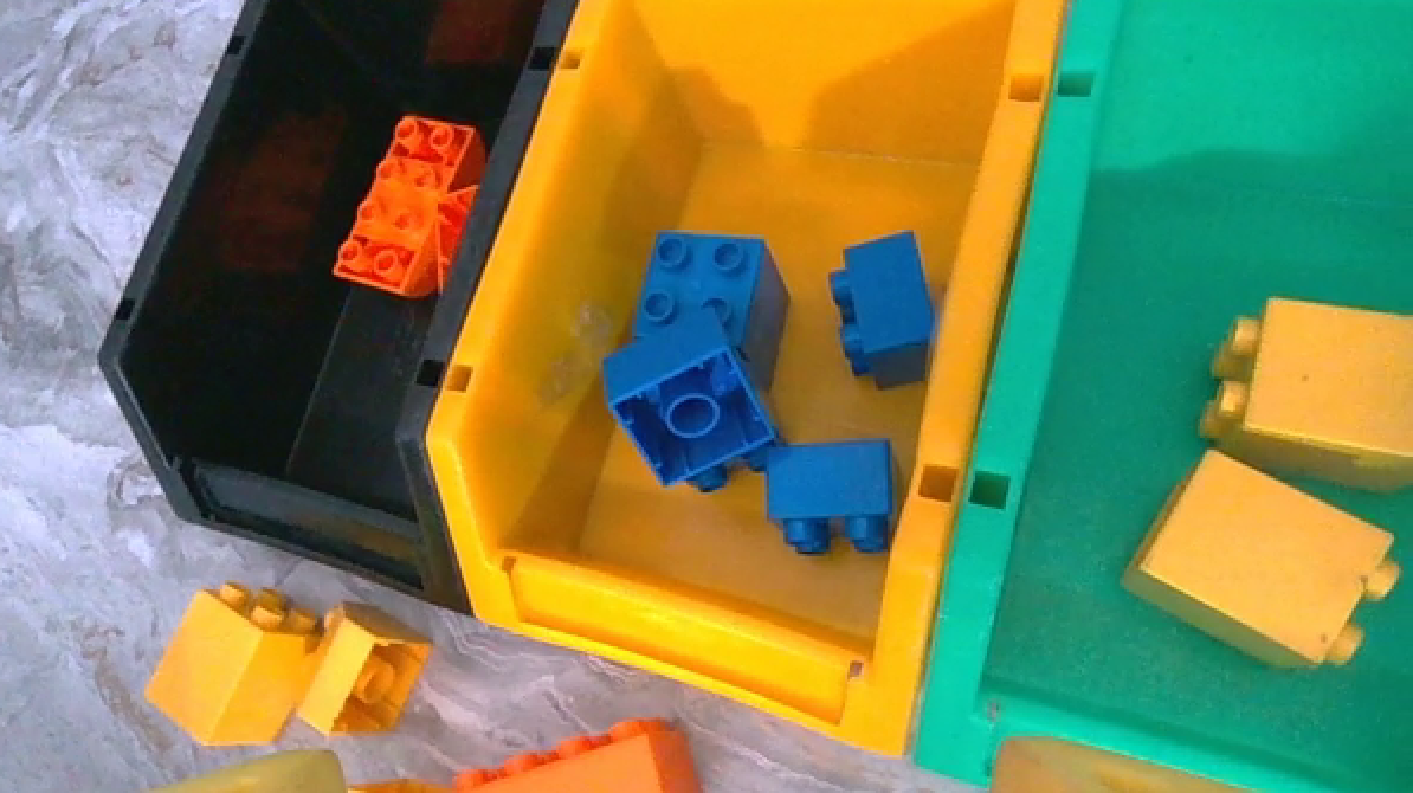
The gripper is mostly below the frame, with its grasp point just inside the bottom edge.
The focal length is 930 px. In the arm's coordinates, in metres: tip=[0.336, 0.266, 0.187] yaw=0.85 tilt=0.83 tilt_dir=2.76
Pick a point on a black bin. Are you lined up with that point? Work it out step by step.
Black bin: at (313, 427)
Spot straight below the gripper: (886, 765)
Gap right in the picture ≈ -0.190 m
Gap up in the picture ≈ 0.118 m
Picture right, in the arm's axes = (cos(yaw), sin(yaw)) = (cos(0.85), sin(0.85)) = (0.660, 0.751)
Picture up, in the arm's axes = (-sin(yaw), cos(yaw)) = (-0.751, 0.660)
Move = gap right × picture right + gap up × picture up = -0.190 × (0.660, 0.751) + 0.118 × (-0.751, 0.660) = (-0.214, -0.065) m
Target = tip + move = (0.336, 0.266) + (-0.214, -0.065) = (0.122, 0.201) m
Length of the move = √((-0.214)² + (-0.065)²) = 0.224 m
Lined up (within 0.02 m)? 0.224 ≥ 0.02, so no
